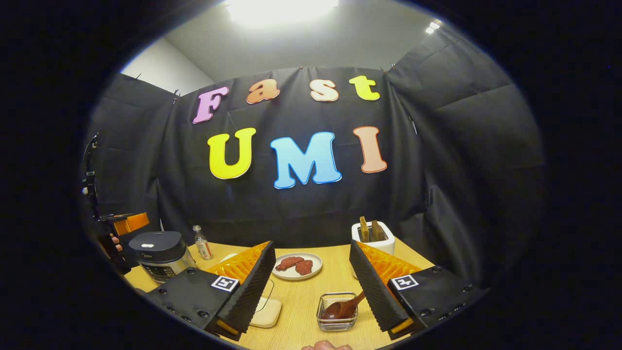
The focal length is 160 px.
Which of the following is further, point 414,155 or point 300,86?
point 300,86

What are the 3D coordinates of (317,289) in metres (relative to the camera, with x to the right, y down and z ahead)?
(0.012, 0.368, 0.347)

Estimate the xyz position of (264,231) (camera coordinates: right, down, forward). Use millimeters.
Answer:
(-254, 313, 740)

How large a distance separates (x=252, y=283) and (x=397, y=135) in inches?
39.16

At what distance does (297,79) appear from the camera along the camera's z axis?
85.9 cm

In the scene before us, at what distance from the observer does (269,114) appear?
800 mm

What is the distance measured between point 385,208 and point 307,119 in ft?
2.316

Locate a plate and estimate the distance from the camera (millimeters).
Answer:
(297, 266), 483 millimeters

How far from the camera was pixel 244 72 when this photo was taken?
1664mm

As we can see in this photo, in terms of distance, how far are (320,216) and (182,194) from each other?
0.849 meters

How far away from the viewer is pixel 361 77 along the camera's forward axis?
2.978 ft

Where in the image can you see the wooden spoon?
(342, 307)

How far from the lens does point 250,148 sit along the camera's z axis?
75.9cm

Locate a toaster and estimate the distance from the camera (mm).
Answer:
(373,238), 399 mm

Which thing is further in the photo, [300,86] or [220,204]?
[300,86]

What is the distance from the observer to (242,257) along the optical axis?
3.84 inches

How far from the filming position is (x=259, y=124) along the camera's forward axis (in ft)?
2.564

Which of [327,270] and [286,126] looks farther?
[286,126]

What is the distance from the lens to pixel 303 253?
573 millimetres

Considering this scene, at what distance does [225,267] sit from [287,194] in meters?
0.683
